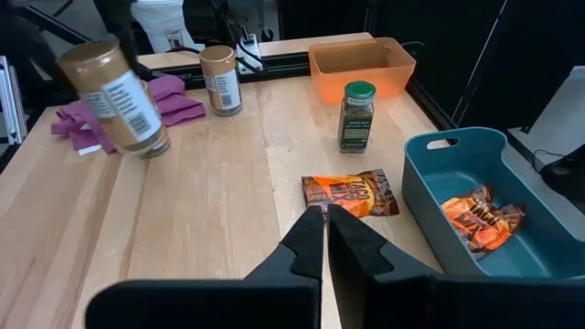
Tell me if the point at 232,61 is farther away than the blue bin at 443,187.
yes
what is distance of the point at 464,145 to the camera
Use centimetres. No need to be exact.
The camera sees the point at 464,145 at a depth of 40 cm.
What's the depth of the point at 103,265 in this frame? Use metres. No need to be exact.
The distance between the lens and the point at 103,265 is 0.35 m.
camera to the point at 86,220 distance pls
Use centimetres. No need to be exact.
The camera is separated from the point at 86,220 by 40 cm.
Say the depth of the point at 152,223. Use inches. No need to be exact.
From the viewpoint of this photo, the point at 152,223 is 15 in away.
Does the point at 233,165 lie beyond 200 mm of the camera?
yes
